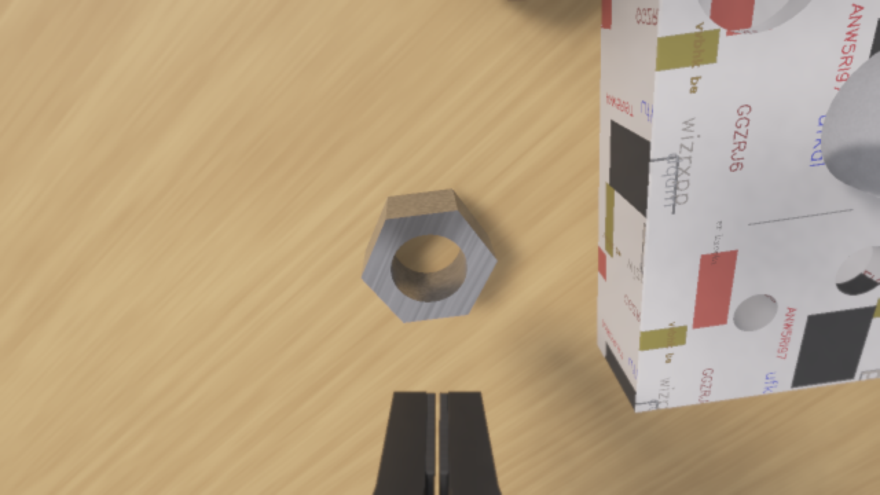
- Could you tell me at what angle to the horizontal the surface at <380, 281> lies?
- Roughly 0 degrees
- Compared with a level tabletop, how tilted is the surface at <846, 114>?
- Roughly 90 degrees
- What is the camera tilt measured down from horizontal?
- Roughly 64 degrees
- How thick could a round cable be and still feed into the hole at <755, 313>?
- Roughly 0.5 inches
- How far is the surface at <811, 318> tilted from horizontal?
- Roughly 0 degrees
